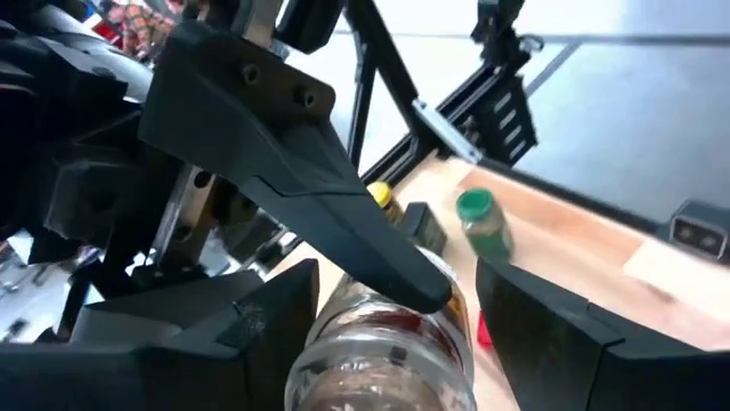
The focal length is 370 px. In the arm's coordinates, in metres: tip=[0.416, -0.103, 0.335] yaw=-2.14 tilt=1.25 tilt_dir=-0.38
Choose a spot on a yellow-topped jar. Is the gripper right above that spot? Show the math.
Yellow-topped jar: pixel (394, 207)
Going straight down, the gripper lands at: (401, 273)
Offset right in the picture ~ -0.110 m
Offset up in the picture ~ 0.340 m
Picture right, in the arm's axes = (cos(yaw), sin(yaw)) = (cos(-2.14), sin(-2.14)) = (-0.539, -0.842)
Picture up, in the arm's axes = (-sin(yaw), cos(yaw)) = (0.842, -0.539)
Move = offset right * picture right + offset up * picture up = -0.110 * (-0.539, -0.842) + 0.340 * (0.842, -0.539) = (0.346, -0.091) m
Target = tip + move = (0.416, -0.103) + (0.346, -0.091) = (0.762, -0.194) m
Distance to move = sqrt(0.346**2 + (-0.091)**2) = 0.358 m
Lined up (within 0.02 m)? 0.358 >= 0.02, so no
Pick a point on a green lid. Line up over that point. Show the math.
Green lid: pixel (475, 201)
Going straight down, the gripper lands at: (401, 273)
Offset right in the picture ~ 0.004 m
Offset up in the picture ~ 0.260 m
Picture right, in the arm's axes = (cos(yaw), sin(yaw)) = (cos(-2.14), sin(-2.14)) = (-0.539, -0.842)
Picture up, in the arm's axes = (-sin(yaw), cos(yaw)) = (0.842, -0.539)
Move = offset right * picture right + offset up * picture up = 0.004 * (-0.539, -0.842) + 0.260 * (0.842, -0.539) = (0.217, -0.144) m
Target = tip + move = (0.416, -0.103) + (0.217, -0.144) = (0.633, -0.247) m
Distance to move = sqrt(0.217**2 + (-0.144)**2) = 0.260 m
Lined up to begin with (within 0.02 m)? 0.260 >= 0.02, so no
